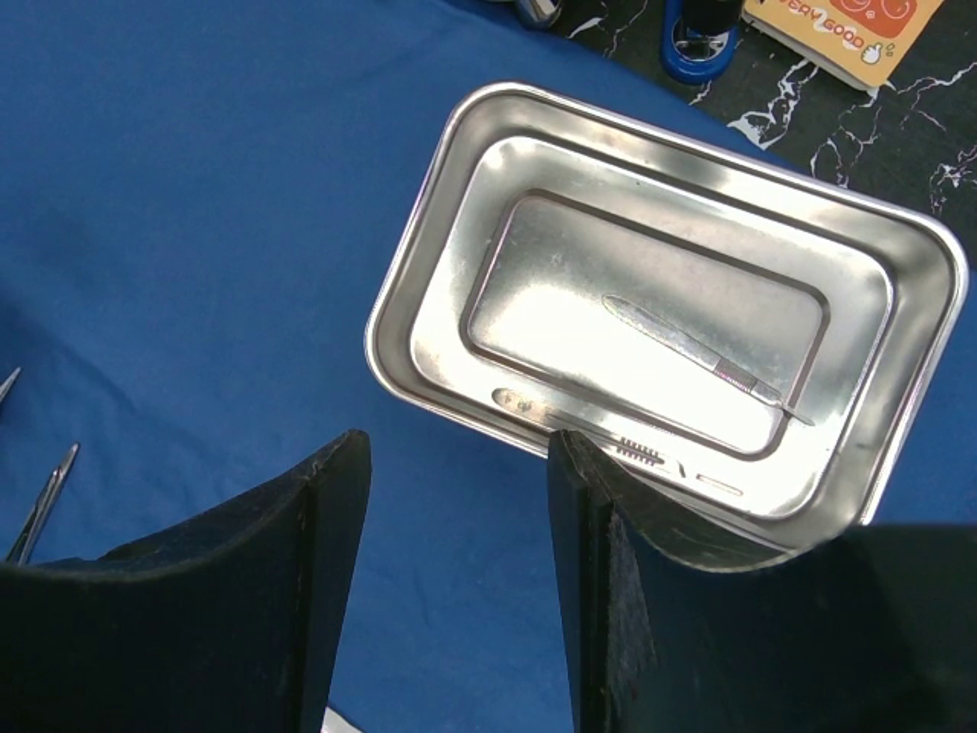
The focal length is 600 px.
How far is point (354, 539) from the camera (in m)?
0.130
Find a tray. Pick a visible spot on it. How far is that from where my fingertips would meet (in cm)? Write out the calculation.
Where the fingertips would meet: at (456, 440), depth ≈ 14.9 cm
Tray: at (605, 275), depth ≈ 31.5 cm
Ahead = object depth - fingertip depth = 31.5 - 14.9 = 16.6 cm
Right of the fingertips ≈ 6.9 cm
Down from the fingertips ≈ -6.7 cm
Total distance = sqrt(ahead^2 + right^2 + down^2) = sqrt(16.6^2 + 6.9^2 + (-6.7)^2) = 19.2 cm
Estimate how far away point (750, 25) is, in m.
0.311
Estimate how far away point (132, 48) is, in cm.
35.6
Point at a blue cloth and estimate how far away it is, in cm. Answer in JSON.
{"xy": [216, 161], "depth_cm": 34.7}
